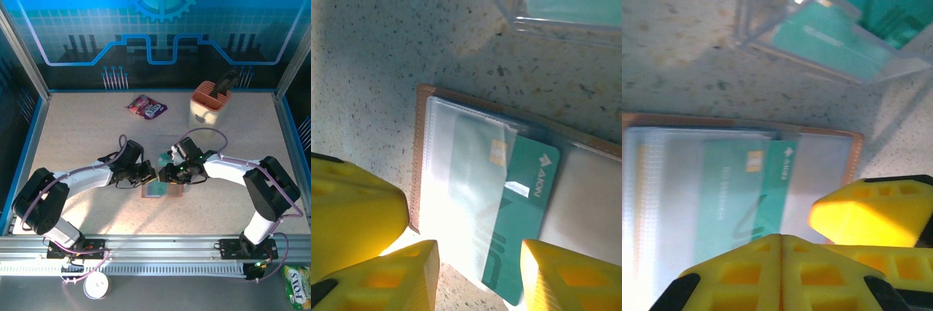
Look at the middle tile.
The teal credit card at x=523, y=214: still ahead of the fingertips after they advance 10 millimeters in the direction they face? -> Yes
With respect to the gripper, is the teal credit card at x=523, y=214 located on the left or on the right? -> right
